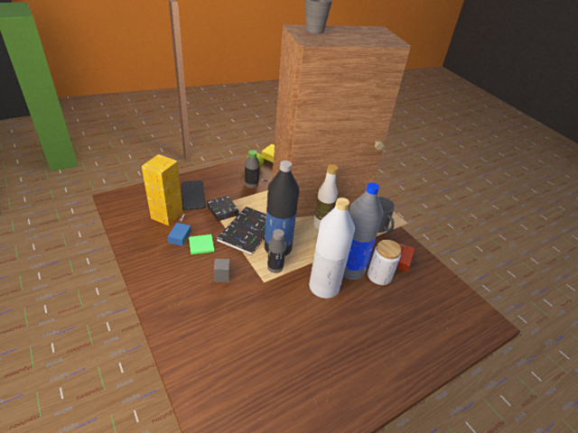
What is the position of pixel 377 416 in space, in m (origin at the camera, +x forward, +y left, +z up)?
(0.892, -0.195, -0.442)

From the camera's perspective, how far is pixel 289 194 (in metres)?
1.086

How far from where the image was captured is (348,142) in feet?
4.025

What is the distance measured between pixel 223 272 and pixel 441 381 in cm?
61.5

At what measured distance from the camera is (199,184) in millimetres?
1467

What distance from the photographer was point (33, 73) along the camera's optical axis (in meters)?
2.372

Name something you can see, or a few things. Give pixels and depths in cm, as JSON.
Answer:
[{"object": "jar", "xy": [384, 262], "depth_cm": 111.9}, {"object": "book", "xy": [245, 231], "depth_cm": 129.2}, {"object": "bottle", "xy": [276, 252], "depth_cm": 112.7}, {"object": "box", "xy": [163, 188], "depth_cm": 120.4}]

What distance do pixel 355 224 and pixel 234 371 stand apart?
47.3 cm

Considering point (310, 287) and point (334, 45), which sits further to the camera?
point (310, 287)

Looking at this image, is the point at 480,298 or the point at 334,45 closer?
the point at 334,45

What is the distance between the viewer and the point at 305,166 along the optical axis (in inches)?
49.11

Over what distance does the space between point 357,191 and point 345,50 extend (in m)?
0.485

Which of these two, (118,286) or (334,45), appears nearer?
(334,45)

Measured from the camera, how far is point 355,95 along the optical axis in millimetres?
1128

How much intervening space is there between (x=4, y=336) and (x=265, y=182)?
4.595 ft

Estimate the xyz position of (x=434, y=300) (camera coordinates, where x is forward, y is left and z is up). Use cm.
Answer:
(115.6, -41.8, -24.2)

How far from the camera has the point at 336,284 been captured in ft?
3.617

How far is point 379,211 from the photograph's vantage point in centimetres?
104.7
